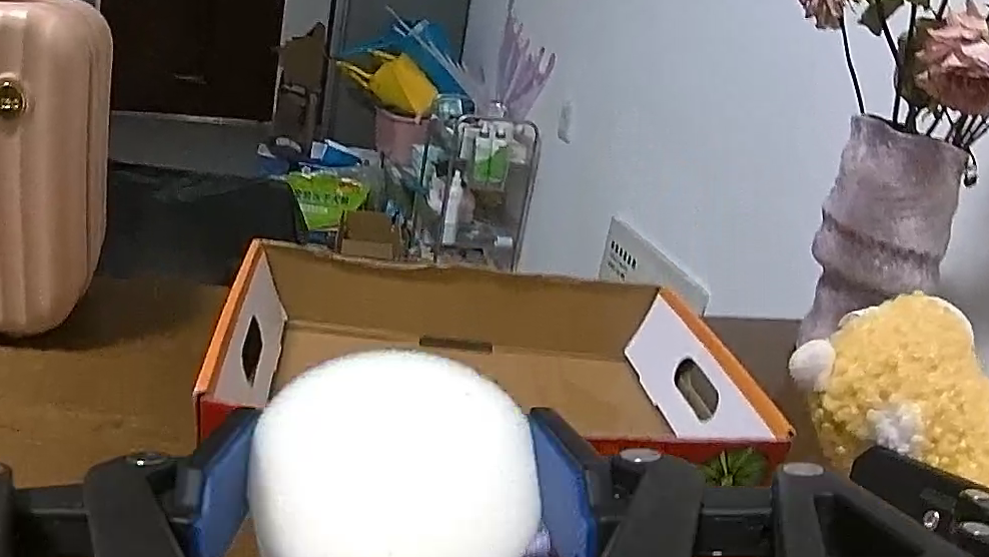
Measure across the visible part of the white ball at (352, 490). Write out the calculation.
True size ≈ 5.2 cm
Edge pixels: (249, 490), (538, 490)
Apparent size = 538 − 249 = 289 px
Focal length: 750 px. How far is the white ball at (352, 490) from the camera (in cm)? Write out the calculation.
Depth = focal length × true size ÷ apparent size = 750 × 5.2 ÷ 289 = 13.5 cm
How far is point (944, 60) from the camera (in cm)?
39.8
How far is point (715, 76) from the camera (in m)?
1.262
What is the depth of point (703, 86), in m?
1.303
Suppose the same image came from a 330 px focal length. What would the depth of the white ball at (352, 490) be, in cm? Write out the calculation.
Depth = focal length × true size ÷ apparent size = 330 × 5.2 ÷ 289 = 5.9 cm
